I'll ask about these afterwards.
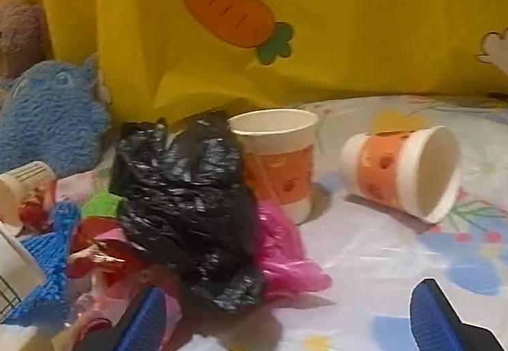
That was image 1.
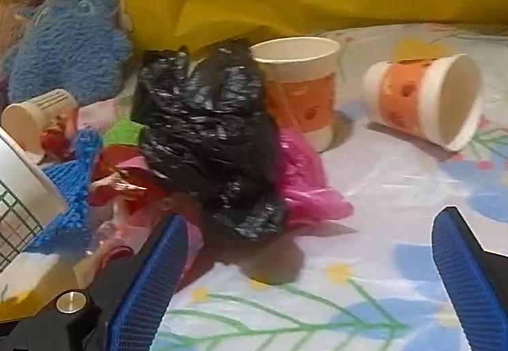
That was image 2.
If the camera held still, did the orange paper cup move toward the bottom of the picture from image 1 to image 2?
No.

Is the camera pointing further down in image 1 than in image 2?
No.

